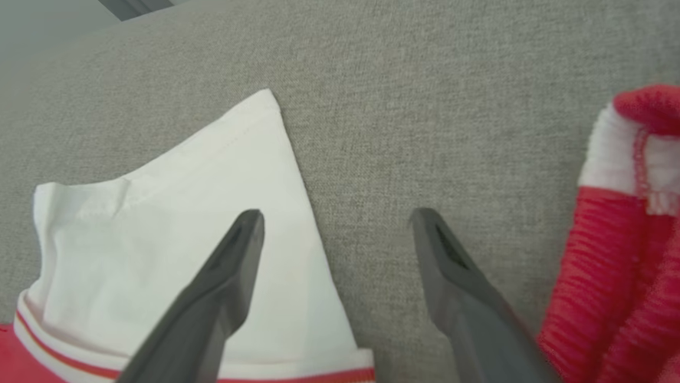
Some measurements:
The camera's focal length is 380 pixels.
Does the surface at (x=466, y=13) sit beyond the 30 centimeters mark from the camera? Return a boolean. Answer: false
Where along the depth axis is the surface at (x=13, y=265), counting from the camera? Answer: 19.2 centimeters
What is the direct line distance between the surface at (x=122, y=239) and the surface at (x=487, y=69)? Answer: 15.5 centimeters
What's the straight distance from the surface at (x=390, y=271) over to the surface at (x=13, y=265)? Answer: 20.5 centimeters
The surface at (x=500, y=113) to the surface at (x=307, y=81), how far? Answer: 7.7 centimeters
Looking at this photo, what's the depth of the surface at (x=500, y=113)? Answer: 12.3 centimeters
